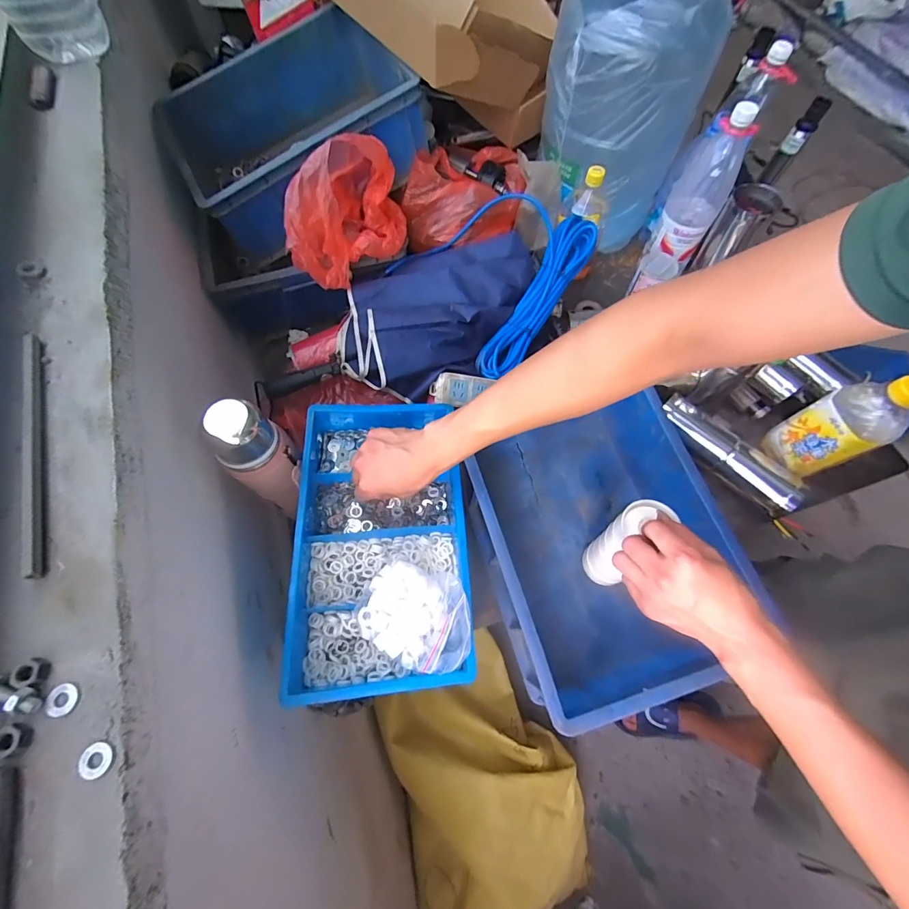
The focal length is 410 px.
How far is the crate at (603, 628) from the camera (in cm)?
57.2
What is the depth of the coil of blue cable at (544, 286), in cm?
70.2
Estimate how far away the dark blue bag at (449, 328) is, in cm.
68.5
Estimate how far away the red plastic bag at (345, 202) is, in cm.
63.4
